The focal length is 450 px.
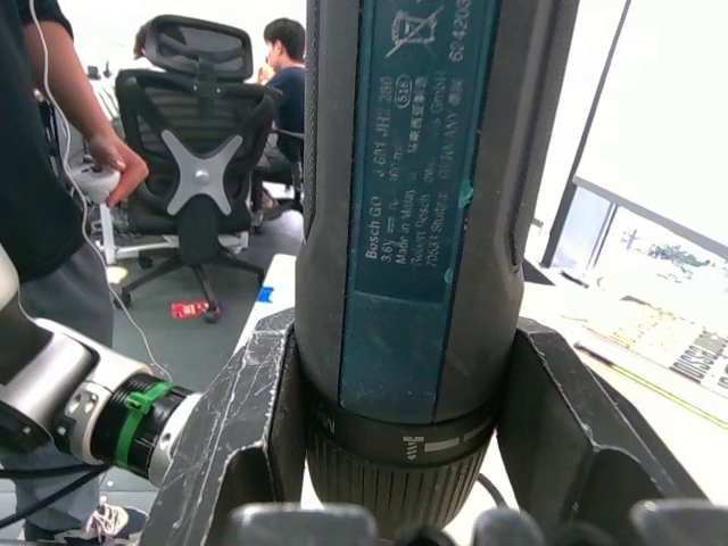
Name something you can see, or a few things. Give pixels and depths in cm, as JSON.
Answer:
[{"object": "office chair", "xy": [211, 147], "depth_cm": 140.3}]

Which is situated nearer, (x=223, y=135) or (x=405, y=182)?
(x=405, y=182)

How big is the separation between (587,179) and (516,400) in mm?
1389

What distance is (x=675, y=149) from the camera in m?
1.025

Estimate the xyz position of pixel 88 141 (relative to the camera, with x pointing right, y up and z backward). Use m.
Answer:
(-0.416, 0.192, -0.668)

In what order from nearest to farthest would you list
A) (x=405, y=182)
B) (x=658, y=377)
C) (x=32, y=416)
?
(x=405, y=182) → (x=32, y=416) → (x=658, y=377)

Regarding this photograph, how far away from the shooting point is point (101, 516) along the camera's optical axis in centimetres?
91.3

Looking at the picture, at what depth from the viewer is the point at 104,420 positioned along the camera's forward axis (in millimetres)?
253

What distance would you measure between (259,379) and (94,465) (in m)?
0.284

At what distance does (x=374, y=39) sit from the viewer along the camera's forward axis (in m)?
0.055

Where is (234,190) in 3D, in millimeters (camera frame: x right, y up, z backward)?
(-461, 280, -1584)

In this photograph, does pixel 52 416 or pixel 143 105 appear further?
pixel 143 105

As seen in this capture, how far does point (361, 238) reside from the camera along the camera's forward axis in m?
0.061

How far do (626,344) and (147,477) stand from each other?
0.500m

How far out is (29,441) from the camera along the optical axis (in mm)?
250

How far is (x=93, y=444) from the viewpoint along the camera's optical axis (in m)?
0.253

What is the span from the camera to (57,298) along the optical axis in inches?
25.00

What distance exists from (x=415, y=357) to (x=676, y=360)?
55.6 centimetres
